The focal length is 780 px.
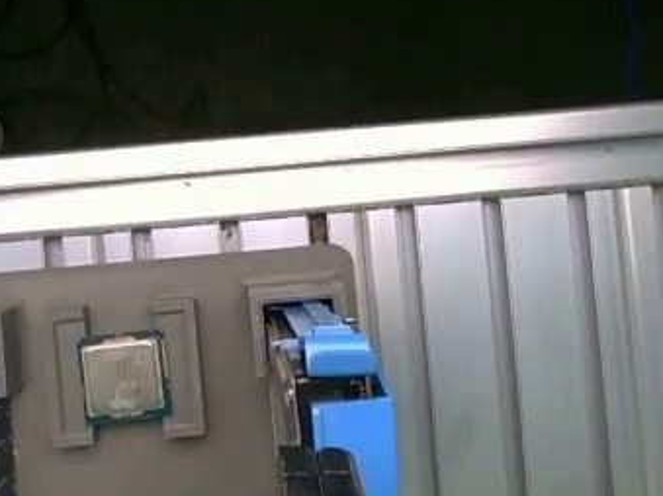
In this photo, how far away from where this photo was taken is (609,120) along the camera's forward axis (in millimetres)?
361

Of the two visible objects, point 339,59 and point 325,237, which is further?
point 339,59

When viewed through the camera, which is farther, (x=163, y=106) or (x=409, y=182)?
(x=163, y=106)

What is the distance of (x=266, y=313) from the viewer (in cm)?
31.6

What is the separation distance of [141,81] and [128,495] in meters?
0.906

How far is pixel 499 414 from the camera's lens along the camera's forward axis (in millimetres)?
364

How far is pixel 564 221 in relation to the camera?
0.363 metres

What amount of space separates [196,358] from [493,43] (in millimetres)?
991

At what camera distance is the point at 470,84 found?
119.9 cm

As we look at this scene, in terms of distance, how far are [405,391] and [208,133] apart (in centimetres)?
86.4

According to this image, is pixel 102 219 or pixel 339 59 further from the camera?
pixel 339 59

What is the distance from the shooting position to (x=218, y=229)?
347mm

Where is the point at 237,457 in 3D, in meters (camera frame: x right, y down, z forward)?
(-0.041, 0.091, 0.343)

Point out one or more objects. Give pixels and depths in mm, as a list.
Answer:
- grey moulded tray (214,291): 340 mm
- square silver processor chip (122,379): 325 mm
- disk (345,407): 195 mm

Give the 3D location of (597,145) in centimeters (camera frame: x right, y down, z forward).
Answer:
(12.2, -4.8, 36.3)

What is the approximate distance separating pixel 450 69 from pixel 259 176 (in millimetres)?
906

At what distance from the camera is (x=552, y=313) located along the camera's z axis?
0.364 metres

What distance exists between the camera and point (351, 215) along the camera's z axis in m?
0.352
